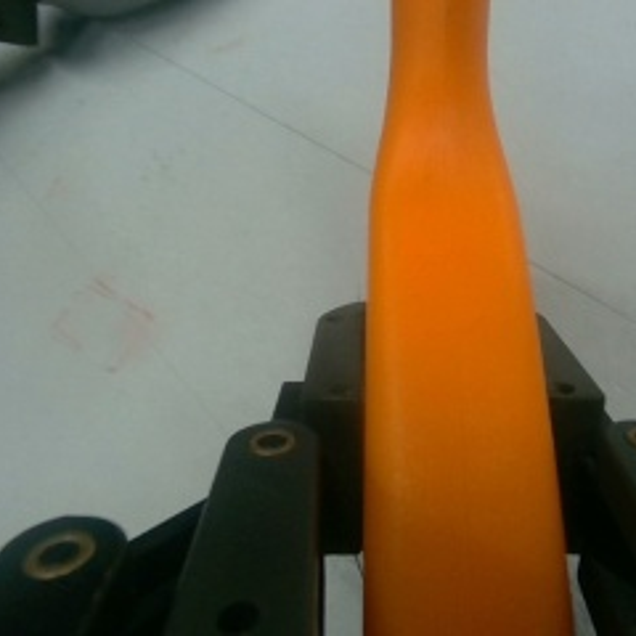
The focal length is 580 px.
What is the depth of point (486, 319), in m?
0.079
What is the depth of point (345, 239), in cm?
18.4
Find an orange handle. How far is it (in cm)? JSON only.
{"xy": [465, 523], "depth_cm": 6.7}
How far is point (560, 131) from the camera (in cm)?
17.3
